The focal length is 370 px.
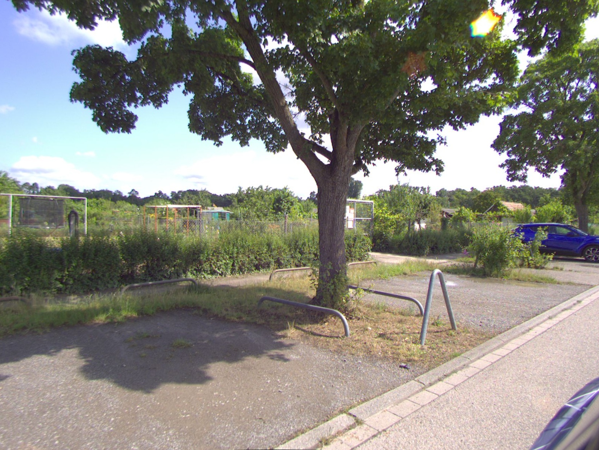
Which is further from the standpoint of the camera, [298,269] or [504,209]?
[504,209]

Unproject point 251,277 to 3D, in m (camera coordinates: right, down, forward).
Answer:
(-1.28, 1.35, 9.84)

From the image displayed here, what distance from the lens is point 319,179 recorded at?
18.7 feet

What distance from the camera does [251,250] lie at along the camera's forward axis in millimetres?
10712

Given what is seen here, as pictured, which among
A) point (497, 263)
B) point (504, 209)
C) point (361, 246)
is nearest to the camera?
point (497, 263)

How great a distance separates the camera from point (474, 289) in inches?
345

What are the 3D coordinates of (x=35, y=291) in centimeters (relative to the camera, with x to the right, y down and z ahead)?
(-509, 124, 691)

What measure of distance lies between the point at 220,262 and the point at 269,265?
1.82 meters

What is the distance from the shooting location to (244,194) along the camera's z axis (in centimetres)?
5448

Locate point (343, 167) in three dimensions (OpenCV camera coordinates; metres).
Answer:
(0.66, -0.84, 5.64)

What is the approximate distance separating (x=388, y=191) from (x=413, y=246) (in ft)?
23.1

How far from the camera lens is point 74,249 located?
7541mm

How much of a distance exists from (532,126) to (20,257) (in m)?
20.3

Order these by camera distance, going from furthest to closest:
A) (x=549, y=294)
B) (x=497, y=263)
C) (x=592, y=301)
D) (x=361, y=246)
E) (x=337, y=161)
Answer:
1. (x=361, y=246)
2. (x=497, y=263)
3. (x=549, y=294)
4. (x=592, y=301)
5. (x=337, y=161)

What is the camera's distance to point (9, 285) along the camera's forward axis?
21.7 ft

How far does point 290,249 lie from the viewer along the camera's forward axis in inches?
457

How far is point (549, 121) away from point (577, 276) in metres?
9.10

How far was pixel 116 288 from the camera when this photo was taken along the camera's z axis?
26.1 ft

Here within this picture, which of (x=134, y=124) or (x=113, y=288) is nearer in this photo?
(x=134, y=124)

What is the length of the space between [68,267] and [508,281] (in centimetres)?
1109

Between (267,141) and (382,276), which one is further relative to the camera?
(382,276)

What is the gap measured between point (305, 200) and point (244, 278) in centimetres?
4043

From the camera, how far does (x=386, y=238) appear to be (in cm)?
1793
